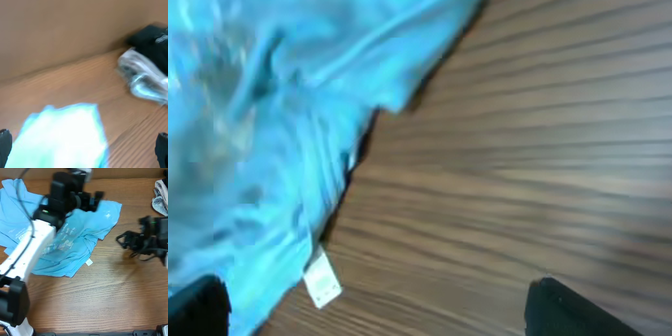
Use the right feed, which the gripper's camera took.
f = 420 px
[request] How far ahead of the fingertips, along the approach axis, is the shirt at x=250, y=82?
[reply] 21.9cm
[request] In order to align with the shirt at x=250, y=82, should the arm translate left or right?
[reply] left
